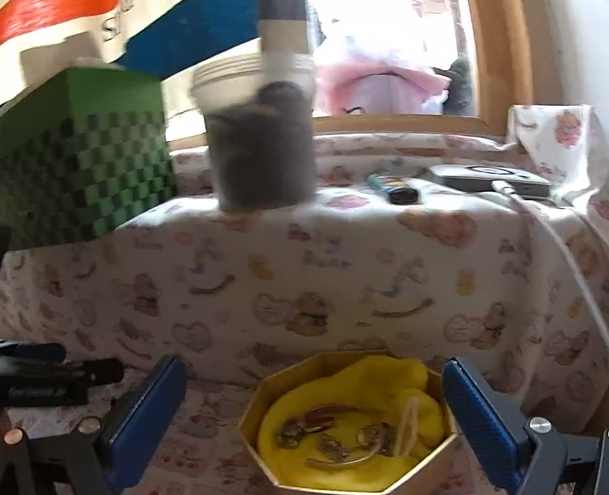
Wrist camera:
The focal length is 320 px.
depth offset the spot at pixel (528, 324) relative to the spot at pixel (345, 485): 5 centimeters
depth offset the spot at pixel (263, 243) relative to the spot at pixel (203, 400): -3 centimeters
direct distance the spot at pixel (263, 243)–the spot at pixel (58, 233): 17 centimeters
